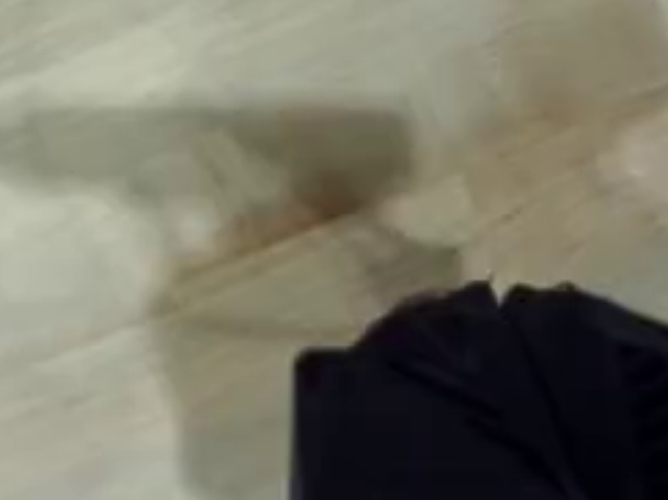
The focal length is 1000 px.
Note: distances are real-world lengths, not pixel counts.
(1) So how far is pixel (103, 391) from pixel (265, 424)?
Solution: 6.0cm
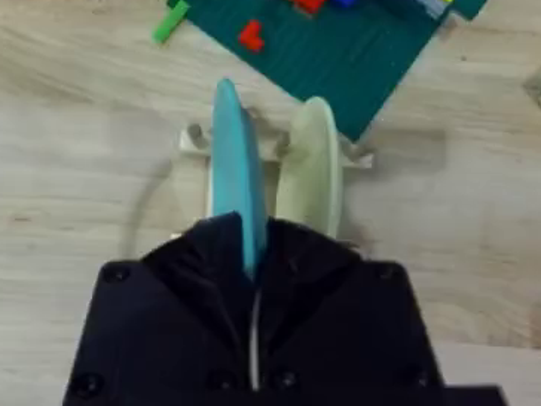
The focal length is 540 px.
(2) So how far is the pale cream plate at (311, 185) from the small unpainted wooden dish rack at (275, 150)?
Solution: 8.1cm
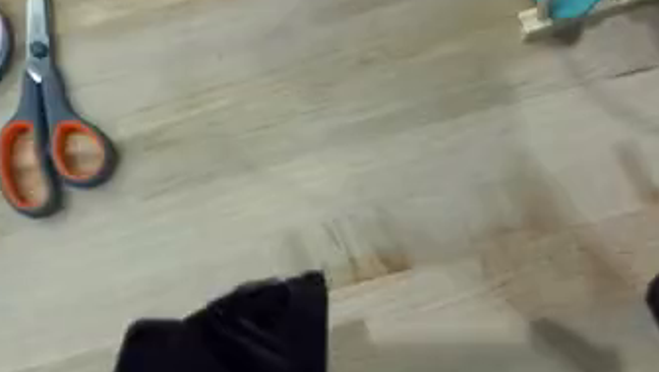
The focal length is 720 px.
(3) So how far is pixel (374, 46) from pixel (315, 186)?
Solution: 10.7cm
